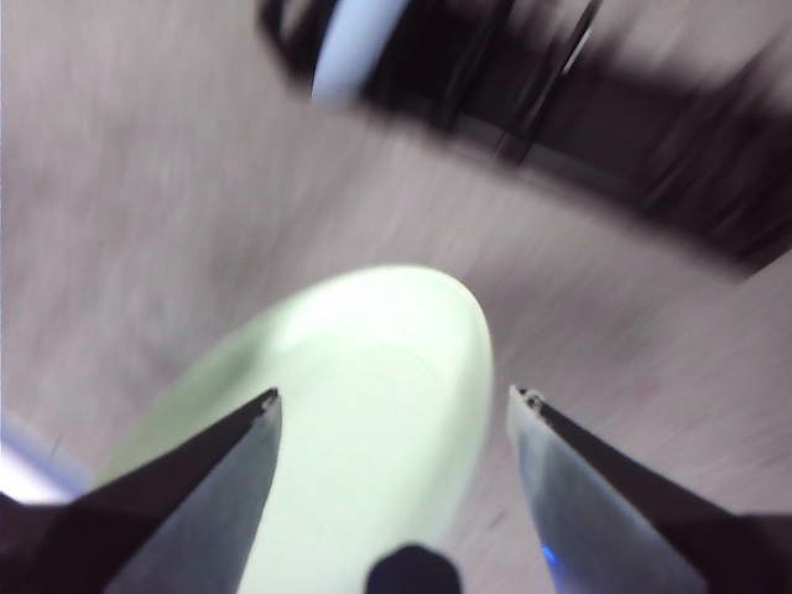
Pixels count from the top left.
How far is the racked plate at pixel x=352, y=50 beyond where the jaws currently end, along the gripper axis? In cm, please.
The racked plate at pixel x=352, y=50: 25.7 cm.

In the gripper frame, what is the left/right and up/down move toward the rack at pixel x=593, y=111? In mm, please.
In the gripper's frame, pointing the fingers straight at the rack at pixel x=593, y=111 calls for a shift of 143 mm to the right and 48 mm up.

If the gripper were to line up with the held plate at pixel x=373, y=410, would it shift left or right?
Left for the held plate at pixel x=373, y=410.

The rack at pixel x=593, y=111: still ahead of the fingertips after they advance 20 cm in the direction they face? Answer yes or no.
Yes.

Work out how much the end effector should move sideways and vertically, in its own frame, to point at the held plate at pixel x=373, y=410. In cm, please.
It's 1.7 cm to the left and 8.2 cm down in the gripper's frame.

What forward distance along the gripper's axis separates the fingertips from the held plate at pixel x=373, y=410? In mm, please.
The held plate at pixel x=373, y=410: 134 mm.

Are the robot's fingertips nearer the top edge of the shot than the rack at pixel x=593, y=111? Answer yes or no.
No.

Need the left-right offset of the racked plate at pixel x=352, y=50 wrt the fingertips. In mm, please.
It's 32 mm to the left.

